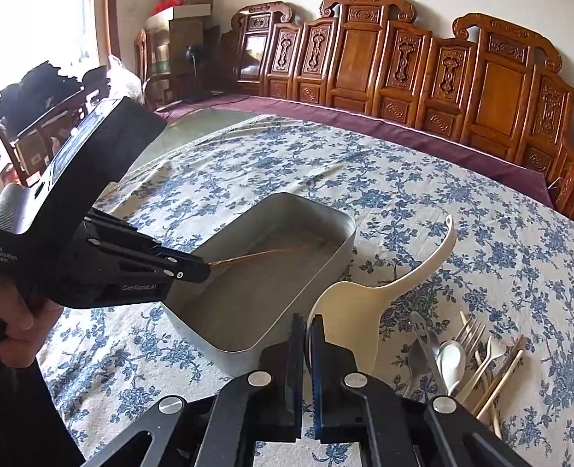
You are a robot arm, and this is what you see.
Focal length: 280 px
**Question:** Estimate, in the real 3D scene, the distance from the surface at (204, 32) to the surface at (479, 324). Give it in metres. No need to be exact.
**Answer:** Around 2.29 m

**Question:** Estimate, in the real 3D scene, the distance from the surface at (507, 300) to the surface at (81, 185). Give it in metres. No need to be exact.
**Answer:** Around 0.42 m

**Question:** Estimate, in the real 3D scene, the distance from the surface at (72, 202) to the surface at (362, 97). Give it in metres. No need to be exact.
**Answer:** Around 1.40 m

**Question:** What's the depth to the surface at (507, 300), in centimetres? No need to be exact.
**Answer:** Around 27 cm

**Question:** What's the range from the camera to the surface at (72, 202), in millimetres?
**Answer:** Around 102 mm

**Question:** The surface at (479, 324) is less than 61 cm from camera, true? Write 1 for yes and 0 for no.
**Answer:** 1

